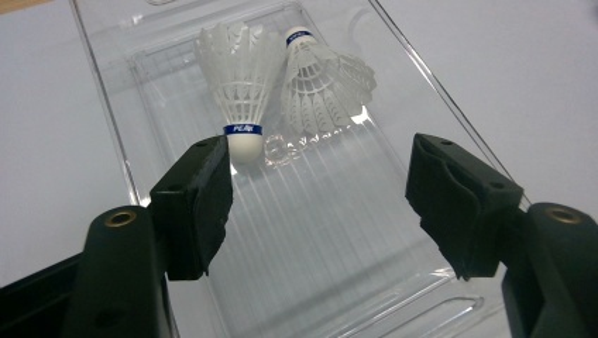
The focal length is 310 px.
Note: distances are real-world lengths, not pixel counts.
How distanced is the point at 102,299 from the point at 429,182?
0.087 m

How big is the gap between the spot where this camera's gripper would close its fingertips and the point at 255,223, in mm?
107

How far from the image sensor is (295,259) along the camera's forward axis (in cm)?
19.4

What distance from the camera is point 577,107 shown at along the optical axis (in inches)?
9.61

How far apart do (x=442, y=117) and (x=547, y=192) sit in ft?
0.296

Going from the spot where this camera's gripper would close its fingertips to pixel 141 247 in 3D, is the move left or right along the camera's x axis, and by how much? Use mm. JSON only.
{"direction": "left", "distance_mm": 37}

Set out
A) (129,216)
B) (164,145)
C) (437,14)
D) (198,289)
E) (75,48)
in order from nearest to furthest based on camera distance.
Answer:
(129,216) < (198,289) < (164,145) < (75,48) < (437,14)

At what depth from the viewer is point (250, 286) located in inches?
7.34

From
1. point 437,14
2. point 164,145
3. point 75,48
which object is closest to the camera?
point 164,145

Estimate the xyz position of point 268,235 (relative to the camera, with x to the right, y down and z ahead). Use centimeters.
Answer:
(-2.0, 4.3, 19.8)

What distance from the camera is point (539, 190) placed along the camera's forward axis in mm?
218

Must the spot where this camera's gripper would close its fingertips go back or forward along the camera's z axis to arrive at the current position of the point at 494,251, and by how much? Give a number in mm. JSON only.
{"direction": "back", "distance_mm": 30}

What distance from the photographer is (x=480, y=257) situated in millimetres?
78

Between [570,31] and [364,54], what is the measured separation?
19.2 cm

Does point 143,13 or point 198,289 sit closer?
point 198,289

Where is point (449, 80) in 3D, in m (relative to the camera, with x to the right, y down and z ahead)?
(0.123, -0.072, 0.249)

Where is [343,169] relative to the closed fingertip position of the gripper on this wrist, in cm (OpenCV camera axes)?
(2.7, 0.5, 11.0)

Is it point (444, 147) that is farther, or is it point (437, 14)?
point (437, 14)

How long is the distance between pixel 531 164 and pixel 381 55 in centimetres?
14.1

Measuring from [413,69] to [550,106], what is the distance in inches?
4.42

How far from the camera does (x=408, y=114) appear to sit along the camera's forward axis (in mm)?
236

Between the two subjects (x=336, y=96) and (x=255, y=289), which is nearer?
(x=255, y=289)

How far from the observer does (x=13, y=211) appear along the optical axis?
0.647 ft

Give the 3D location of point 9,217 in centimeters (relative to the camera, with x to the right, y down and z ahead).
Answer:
(-18.7, 3.1, 19.6)

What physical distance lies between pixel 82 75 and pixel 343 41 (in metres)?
0.213

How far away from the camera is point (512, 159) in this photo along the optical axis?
226 mm

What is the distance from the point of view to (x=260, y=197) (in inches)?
8.16
